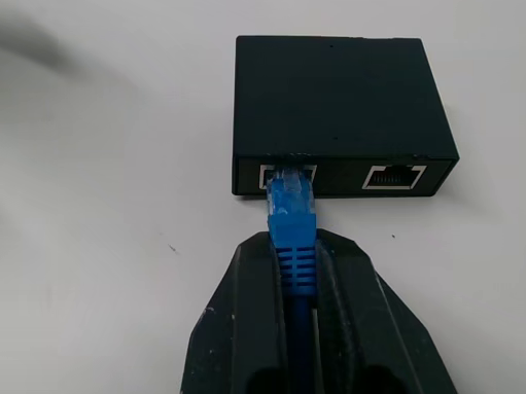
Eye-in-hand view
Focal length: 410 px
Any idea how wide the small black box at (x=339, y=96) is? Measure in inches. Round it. Looks like 2 in.
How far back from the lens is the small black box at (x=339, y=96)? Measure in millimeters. It's about 106 mm away.
